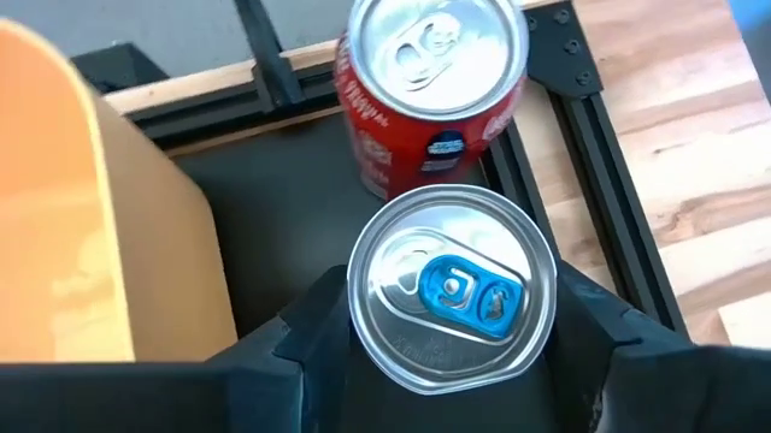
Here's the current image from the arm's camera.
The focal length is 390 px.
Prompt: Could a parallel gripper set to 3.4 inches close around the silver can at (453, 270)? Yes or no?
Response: Yes.

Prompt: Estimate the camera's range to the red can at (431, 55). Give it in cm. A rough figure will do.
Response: Estimated at 12 centimeters.

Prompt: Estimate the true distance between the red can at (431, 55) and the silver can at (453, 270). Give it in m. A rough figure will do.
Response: Approximately 0.07 meters.

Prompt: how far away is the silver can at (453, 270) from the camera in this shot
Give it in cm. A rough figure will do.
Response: Roughly 9 centimeters from the viewpoint.

